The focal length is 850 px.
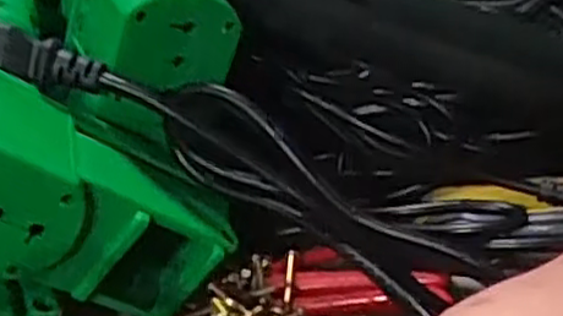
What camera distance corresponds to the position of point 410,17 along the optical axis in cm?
38.4

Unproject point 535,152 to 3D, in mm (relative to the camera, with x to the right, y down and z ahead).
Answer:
(135, -3, 447)

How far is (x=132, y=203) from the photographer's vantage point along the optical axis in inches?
12.04

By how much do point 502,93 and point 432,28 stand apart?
5.5cm

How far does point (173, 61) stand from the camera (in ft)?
1.10

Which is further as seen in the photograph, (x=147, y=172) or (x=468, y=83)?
(x=468, y=83)

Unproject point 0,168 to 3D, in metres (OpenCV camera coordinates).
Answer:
(-0.089, 0.003, 0.278)

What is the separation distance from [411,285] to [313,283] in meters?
0.06

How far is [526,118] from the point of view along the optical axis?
0.43 metres

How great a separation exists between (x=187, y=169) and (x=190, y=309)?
5.6cm

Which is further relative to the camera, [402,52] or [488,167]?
[488,167]

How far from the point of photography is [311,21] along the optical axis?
393 mm

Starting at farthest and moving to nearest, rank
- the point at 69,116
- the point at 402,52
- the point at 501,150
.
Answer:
1. the point at 501,150
2. the point at 402,52
3. the point at 69,116

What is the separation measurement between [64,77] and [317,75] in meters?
0.14

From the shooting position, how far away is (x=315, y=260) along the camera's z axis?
38.7cm

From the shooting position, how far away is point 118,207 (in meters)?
0.30

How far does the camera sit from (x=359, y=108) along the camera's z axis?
44.3cm

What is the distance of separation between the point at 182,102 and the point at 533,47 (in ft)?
0.60

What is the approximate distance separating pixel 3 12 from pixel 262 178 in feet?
0.45

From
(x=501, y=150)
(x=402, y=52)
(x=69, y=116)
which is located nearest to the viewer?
(x=69, y=116)

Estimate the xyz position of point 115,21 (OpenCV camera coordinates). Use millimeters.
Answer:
(-60, -50, 319)

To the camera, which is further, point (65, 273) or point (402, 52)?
point (402, 52)

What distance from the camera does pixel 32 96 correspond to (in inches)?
12.25
